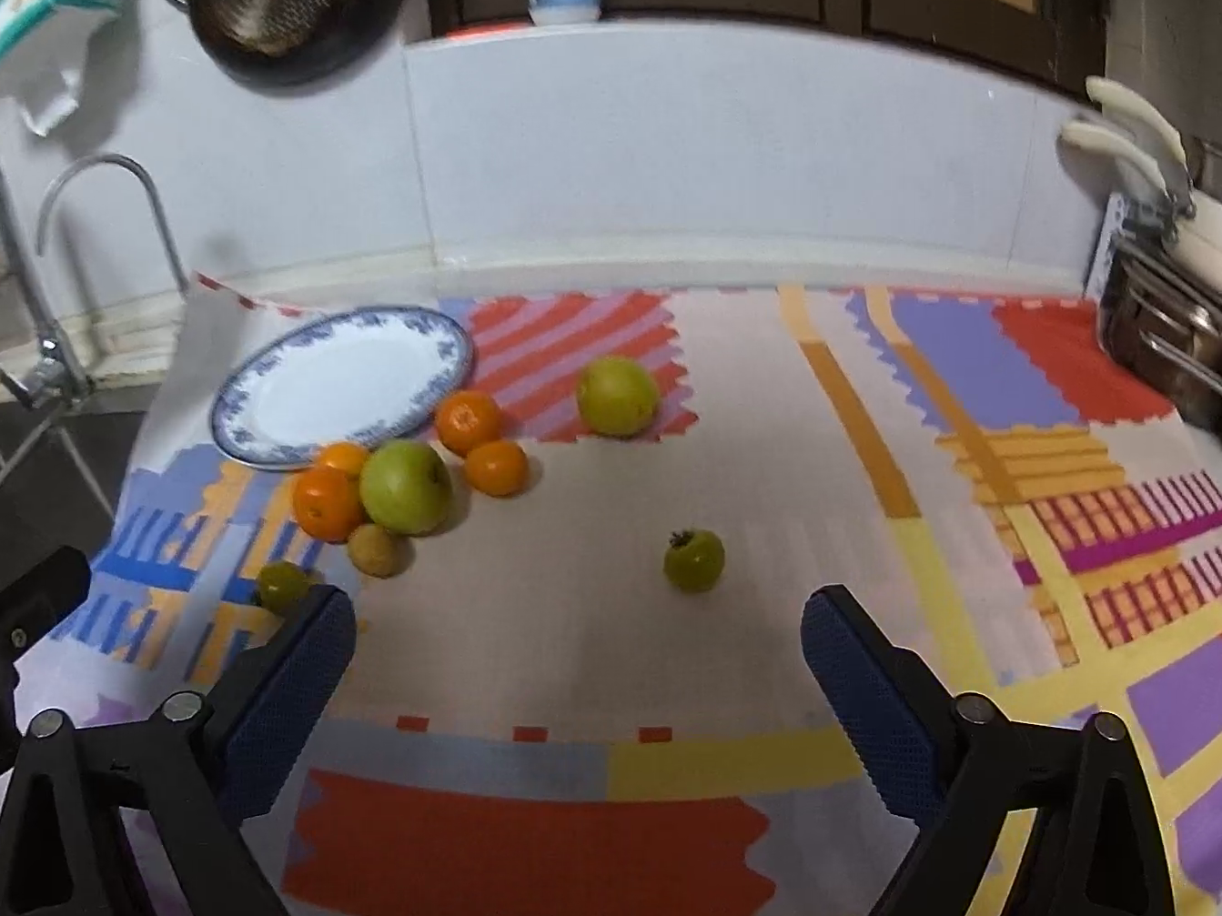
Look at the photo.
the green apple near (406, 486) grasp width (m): 0.050
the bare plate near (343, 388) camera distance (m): 0.410
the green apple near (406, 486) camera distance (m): 0.268
